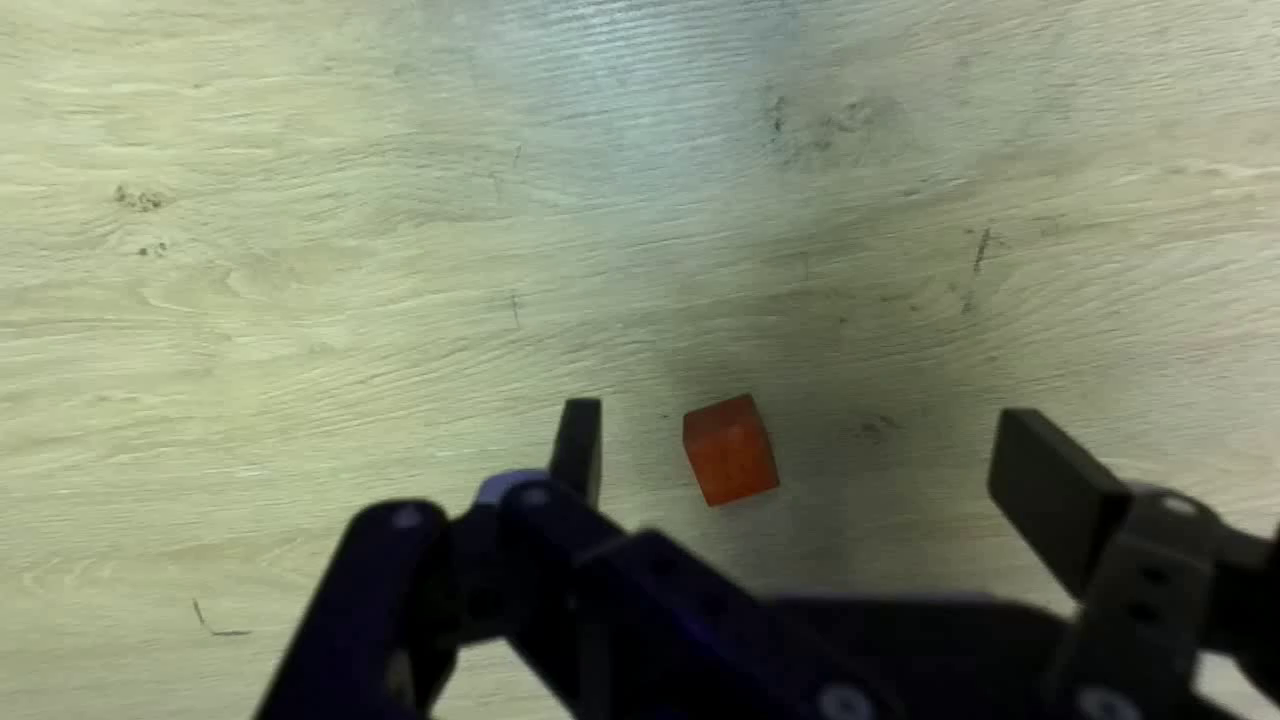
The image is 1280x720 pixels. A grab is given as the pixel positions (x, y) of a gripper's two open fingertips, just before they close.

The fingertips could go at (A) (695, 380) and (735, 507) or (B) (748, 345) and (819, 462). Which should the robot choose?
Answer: A

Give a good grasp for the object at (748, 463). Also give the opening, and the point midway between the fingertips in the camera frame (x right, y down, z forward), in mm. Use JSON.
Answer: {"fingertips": [[676, 457], [784, 423]], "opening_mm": 61, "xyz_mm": [46, 42, 395]}

